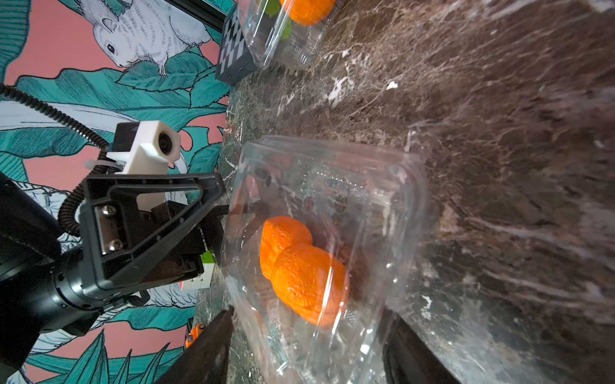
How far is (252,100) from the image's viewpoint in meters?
0.396

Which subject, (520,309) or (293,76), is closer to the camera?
(520,309)

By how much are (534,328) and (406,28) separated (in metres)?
0.187

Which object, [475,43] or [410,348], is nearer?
[410,348]

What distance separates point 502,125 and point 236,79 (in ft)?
1.567

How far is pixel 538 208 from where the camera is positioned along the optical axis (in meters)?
0.097

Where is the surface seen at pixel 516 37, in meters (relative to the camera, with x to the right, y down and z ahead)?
(0.109, -0.077, 0.111)

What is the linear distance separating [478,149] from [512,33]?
0.058 meters

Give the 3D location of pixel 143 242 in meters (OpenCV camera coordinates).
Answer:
(-0.094, 0.024, 0.126)

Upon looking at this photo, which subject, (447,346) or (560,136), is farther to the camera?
(447,346)

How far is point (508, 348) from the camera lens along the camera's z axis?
0.099 meters

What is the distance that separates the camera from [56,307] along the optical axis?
0.522 ft

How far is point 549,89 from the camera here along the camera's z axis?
99 mm

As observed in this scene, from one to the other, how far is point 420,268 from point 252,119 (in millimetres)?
346

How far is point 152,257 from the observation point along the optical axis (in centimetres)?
13.1

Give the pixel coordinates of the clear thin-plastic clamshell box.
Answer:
(349,186)

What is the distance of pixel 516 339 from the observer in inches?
3.83

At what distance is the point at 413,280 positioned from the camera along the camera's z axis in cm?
13.6
